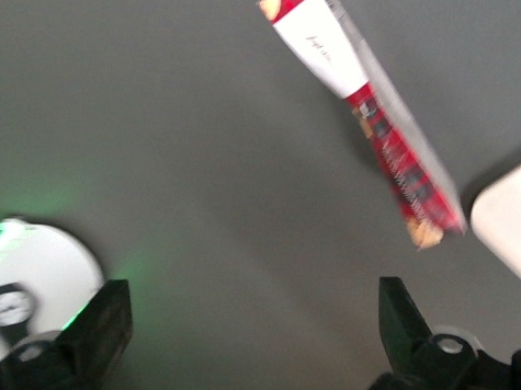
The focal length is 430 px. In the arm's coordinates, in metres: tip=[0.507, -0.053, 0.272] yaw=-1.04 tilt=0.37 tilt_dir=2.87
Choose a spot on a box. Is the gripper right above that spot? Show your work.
Box: at (367, 111)
Going straight down, the gripper lands at: (343, 86)
Gap right in the image ≈ 0.029 m
Gap up in the image ≈ 0.005 m, after correcting for the viewing angle (in raw pixels, the point is below the landing spot)
Image right, in the arm's axes = (cos(yaw), sin(yaw)) = (cos(-1.04), sin(-1.04)) = (0.506, -0.862)
Image up, in the arm's axes = (-sin(yaw), cos(yaw)) = (0.862, 0.506)
Move = gap right × image right + gap up × image up = 0.029 × (0.506, -0.862) + 0.005 × (0.862, 0.506) = (0.019, -0.022) m
Target = tip + move = (0.507, -0.053) + (0.019, -0.022) = (0.526, -0.075) m
Length of the move = √(0.019² + (-0.022)²) = 0.029 m
Lined up (within 0.02 m)? 0.029 ≥ 0.02, so no
